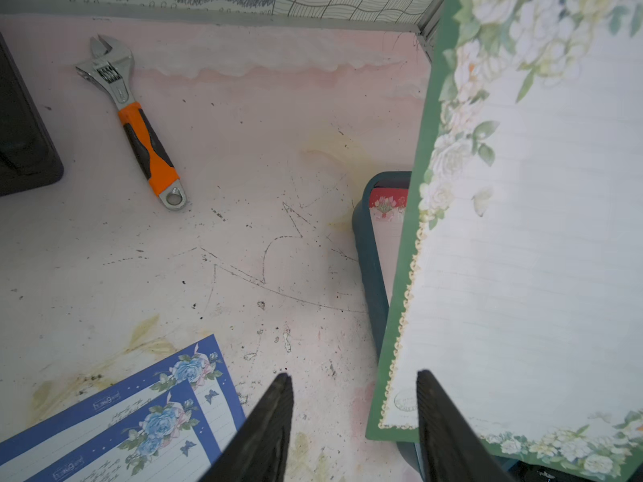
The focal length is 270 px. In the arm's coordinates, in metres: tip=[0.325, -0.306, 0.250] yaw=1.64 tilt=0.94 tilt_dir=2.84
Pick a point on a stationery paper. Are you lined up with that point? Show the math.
Stationery paper: pixel (570, 286)
Spot straight below the gripper: (257, 363)
Offset right in the picture ≈ 0.115 m
Offset up in the picture ≈ 0.040 m
Picture right, in the arm's axes = (cos(yaw), sin(yaw)) = (cos(1.64), sin(1.64)) = (-0.069, 0.998)
Picture up, in the arm's axes = (-sin(yaw), cos(yaw)) = (-0.998, -0.069)
Move = offset right × picture right + offset up × picture up = 0.115 × (-0.069, 0.998) + 0.040 × (-0.998, -0.069) = (-0.048, 0.112) m
New position = tip + move = (0.325, -0.306) + (-0.048, 0.112) = (0.277, -0.194) m
Distance to move = √((-0.048)² + 0.112²) = 0.122 m
Lined up (within 0.02 m)? 0.122 ≥ 0.02, so no
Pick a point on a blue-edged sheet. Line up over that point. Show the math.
Blue-edged sheet: pixel (39, 440)
Spot straight below the gripper: (257, 363)
Offset right in the picture ≈ -0.154 m
Offset up in the picture ≈ -0.048 m
Picture right, in the arm's axes = (cos(yaw), sin(yaw)) = (cos(1.64), sin(1.64)) = (-0.069, 0.998)
Picture up, in the arm's axes = (-sin(yaw), cos(yaw)) = (-0.998, -0.069)
Move = offset right × picture right + offset up × picture up = -0.154 × (-0.069, 0.998) + (-0.048) × (-0.998, -0.069) = (0.059, -0.150) m
New position = tip + move = (0.325, -0.306) + (0.059, -0.150) = (0.384, -0.456) m
Distance to move = √(0.059² + (-0.150)²) = 0.161 m
Lined up before moving (within 0.02 m)? 0.161 ≥ 0.02, so no
